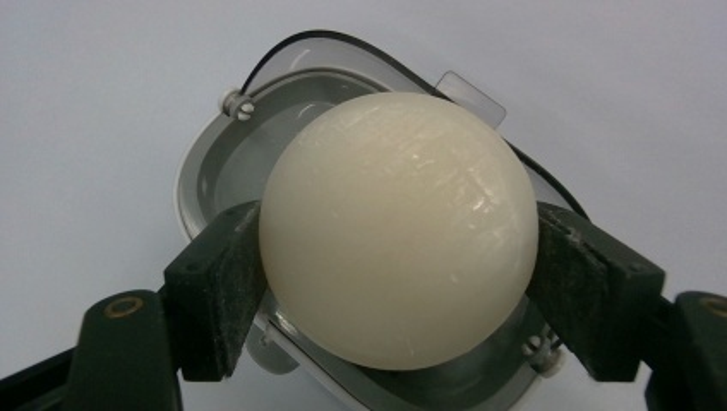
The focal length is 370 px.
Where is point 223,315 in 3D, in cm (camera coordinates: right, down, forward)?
(-2.6, 2.0, 6.8)

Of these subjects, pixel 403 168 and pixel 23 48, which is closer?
pixel 403 168

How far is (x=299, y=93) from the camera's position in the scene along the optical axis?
13.2cm

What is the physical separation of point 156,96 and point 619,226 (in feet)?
0.717

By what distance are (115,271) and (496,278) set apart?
0.558ft

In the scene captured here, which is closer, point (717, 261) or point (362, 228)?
point (362, 228)

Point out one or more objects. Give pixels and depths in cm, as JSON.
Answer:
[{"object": "smooth cream-white ball", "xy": [398, 232], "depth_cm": 7.1}, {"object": "grey open container", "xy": [223, 172], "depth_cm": 12.6}]

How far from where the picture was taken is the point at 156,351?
0.179ft

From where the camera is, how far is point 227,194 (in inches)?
4.84

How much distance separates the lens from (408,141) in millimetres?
75

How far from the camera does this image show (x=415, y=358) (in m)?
0.072

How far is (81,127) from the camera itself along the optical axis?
0.183 m

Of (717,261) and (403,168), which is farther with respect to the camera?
(717,261)

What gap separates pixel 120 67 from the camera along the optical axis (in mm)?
186

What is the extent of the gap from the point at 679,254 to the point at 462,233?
136mm

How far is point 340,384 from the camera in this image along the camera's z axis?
0.106 meters

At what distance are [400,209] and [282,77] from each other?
0.079 meters

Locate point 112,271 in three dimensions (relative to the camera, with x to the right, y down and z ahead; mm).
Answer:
(-115, 30, 169)
